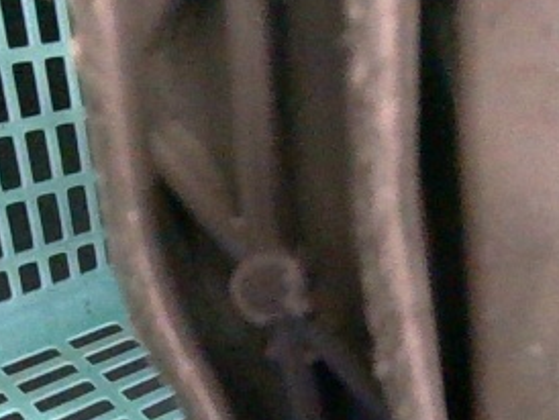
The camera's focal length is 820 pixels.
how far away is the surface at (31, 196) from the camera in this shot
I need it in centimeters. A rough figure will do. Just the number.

16

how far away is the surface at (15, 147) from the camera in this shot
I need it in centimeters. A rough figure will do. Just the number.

16

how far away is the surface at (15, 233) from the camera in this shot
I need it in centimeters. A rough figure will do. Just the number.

16

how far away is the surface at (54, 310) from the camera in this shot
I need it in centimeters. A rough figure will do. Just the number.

17

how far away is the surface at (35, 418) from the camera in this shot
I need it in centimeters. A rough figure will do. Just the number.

14

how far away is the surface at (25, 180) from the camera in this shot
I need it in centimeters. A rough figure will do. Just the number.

16

